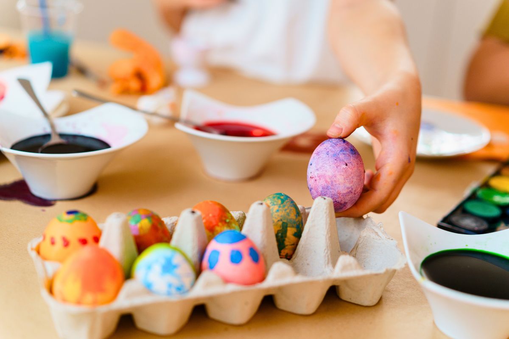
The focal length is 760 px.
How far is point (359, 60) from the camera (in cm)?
80.3
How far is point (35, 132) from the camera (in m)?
0.72
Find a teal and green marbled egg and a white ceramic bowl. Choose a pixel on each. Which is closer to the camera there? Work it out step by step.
Teal and green marbled egg: at (285, 223), depth ≈ 59.4 cm
White ceramic bowl: at (242, 148), depth ≈ 72.0 cm
Comparison: 59.4 < 72.0
Answer: teal and green marbled egg
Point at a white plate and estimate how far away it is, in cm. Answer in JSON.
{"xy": [443, 135], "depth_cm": 89.3}
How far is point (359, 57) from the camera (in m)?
0.81
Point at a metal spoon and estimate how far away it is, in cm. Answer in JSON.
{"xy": [152, 114], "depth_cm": 78.4}
